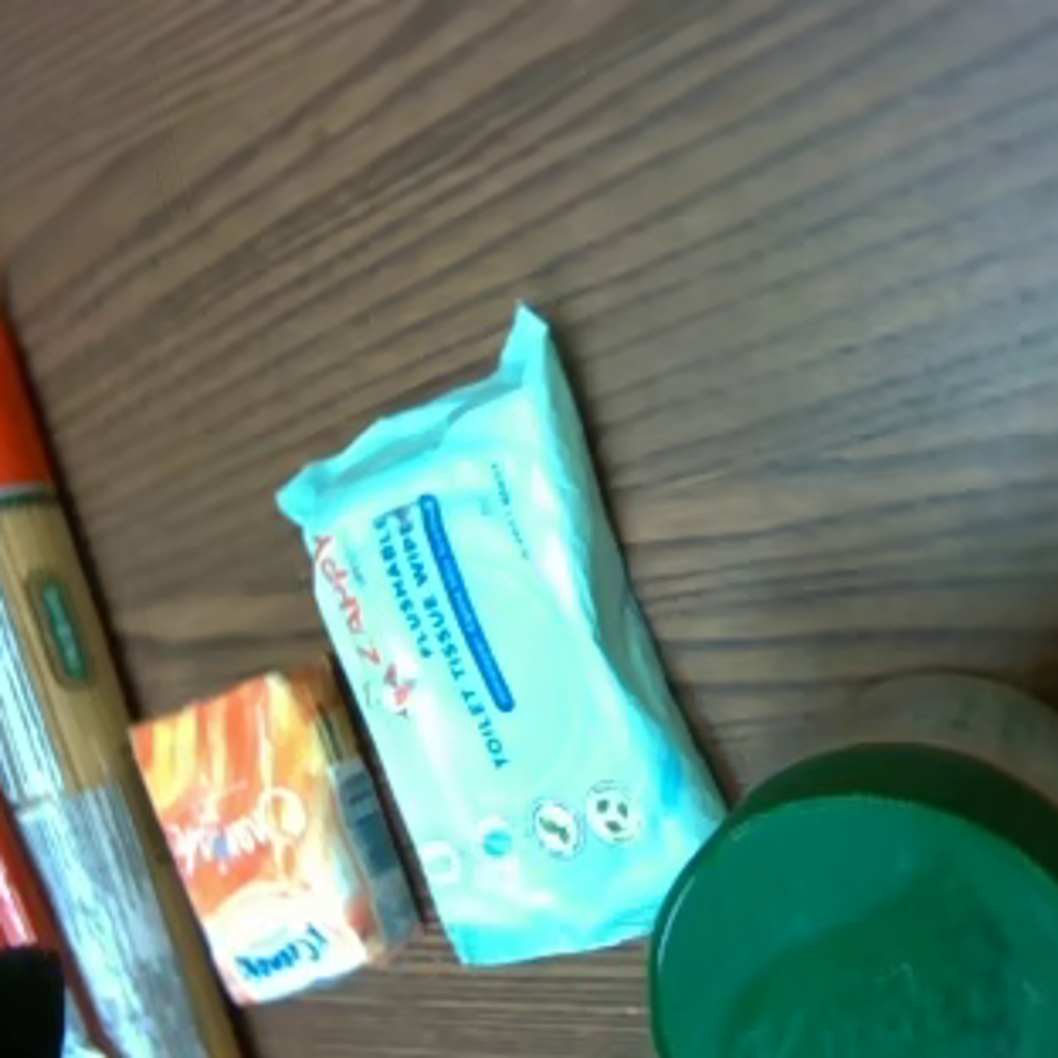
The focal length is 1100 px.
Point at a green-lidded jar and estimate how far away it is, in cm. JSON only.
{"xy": [907, 903], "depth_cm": 14.2}
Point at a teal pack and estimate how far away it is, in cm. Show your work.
Position in the image: (561, 801)
Opposite edges: (411, 411), (606, 943)
Apparent size = √((606 − 411)² + (943 − 411)²) = 567 px
True size ≈ 12.5 cm
Distance = focal length × true size / apparent size = 1100 × 12.5 / 567 = 24.3 cm
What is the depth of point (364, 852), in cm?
26.4
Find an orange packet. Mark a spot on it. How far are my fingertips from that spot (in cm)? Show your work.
Where the fingertips would meet: at (574, 1010), depth ≈ 9.5 cm
Orange packet: at (259, 778), depth ≈ 26.1 cm
Ahead = object depth − fingertip depth = 26.1 − 9.5 = 16.6 cm
Right of the fingertips ≈ -7.5 cm
Down from the fingertips ≈ 0.6 cm
Distance = √(ahead² + right² + down²) = √(16.6² + (-7.5)² + 0.6²) = 18.2 cm
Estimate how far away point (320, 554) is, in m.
0.246
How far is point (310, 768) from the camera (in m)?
0.260
